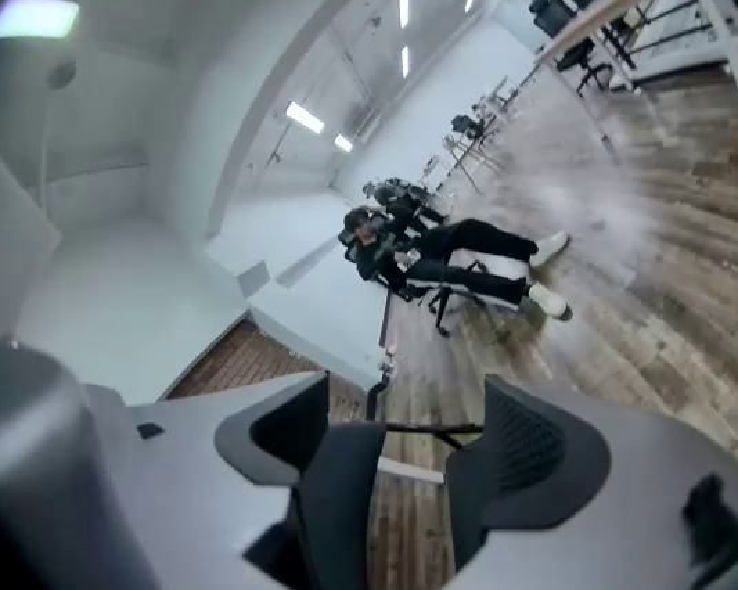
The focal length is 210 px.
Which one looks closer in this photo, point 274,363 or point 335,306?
point 274,363

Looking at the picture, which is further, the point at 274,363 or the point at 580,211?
the point at 274,363

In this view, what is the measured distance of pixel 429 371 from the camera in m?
1.475

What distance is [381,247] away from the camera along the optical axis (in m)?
1.598

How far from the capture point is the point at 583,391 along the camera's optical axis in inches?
19.26

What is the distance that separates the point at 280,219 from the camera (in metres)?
3.250

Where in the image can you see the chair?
(337, 508)

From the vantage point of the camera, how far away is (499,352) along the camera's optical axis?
3.249 ft

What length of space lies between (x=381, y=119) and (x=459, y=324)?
597.7cm

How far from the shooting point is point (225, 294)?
1.723m

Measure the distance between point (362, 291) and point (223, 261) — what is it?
2.059m

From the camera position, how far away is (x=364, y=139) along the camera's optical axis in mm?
5027

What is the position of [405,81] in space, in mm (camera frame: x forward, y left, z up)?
(4023, -757, 5849)

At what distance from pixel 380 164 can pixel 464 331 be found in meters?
5.557

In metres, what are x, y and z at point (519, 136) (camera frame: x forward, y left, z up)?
(2.191, -2.279, 2.465)

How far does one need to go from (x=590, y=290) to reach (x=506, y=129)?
15.143 ft

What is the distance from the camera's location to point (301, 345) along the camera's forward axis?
1.881 metres
